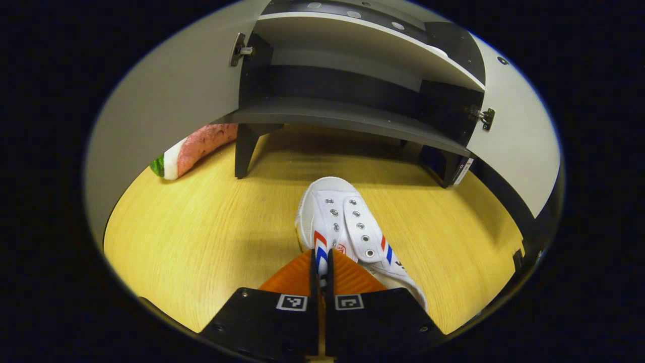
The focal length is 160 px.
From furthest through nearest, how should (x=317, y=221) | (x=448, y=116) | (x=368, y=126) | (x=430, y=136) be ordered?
(x=448, y=116), (x=430, y=136), (x=368, y=126), (x=317, y=221)

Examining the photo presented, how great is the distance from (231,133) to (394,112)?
0.448 meters

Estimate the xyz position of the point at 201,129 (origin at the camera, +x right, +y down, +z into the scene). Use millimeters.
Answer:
(-236, -119, 229)

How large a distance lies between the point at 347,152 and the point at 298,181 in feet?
0.554

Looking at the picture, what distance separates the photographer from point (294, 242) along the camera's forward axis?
0.173 metres

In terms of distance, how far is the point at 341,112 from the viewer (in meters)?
0.218

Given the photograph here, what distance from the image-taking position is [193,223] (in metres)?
0.159

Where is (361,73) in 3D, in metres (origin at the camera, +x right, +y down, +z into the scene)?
(0.106, -0.344, 0.339)

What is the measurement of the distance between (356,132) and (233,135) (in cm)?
38.0

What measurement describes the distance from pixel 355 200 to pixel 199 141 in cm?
30.1

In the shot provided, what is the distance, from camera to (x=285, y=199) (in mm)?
226

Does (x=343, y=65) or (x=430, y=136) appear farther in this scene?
(x=343, y=65)

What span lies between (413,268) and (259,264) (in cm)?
18.8

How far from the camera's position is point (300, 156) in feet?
1.077

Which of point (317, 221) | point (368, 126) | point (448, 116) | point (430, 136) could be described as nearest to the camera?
point (317, 221)

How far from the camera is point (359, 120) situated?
0.190 m

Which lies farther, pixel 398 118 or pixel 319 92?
pixel 319 92

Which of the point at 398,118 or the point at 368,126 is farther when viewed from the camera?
the point at 398,118

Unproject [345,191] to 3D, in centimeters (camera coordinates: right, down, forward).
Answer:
(2.8, 1.1, 19.8)

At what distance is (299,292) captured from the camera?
0.246 feet

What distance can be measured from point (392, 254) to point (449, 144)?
0.241m

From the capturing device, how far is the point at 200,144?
23.5 cm

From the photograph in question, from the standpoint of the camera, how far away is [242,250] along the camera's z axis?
0.150 m
